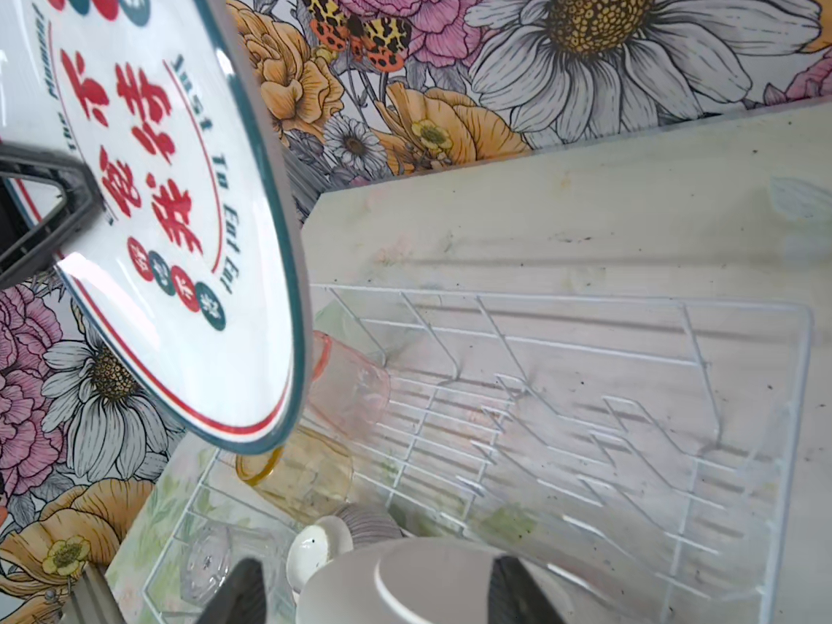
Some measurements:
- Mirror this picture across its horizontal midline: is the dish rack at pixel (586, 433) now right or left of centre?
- right
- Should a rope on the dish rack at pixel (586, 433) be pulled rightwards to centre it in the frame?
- no
